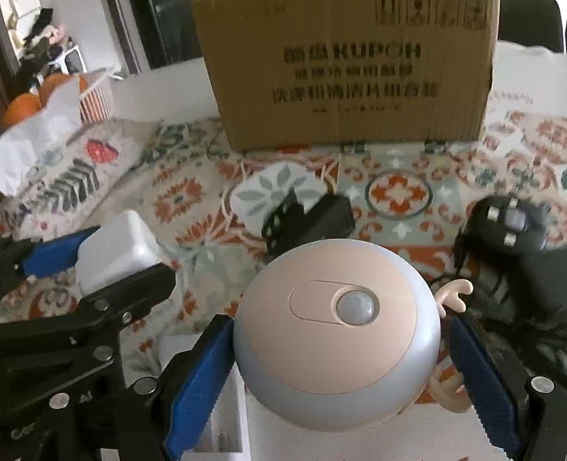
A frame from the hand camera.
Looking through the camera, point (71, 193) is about 10.7 inches away.
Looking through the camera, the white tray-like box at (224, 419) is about 5.8 inches away.
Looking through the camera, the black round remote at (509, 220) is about 6.4 inches away.
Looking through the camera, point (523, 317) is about 5.1 inches away.
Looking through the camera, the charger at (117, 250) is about 5.8 inches away.
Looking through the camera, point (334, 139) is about 11.1 inches away.
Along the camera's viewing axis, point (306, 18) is 8.0 inches out.
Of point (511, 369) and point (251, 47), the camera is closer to point (511, 369).
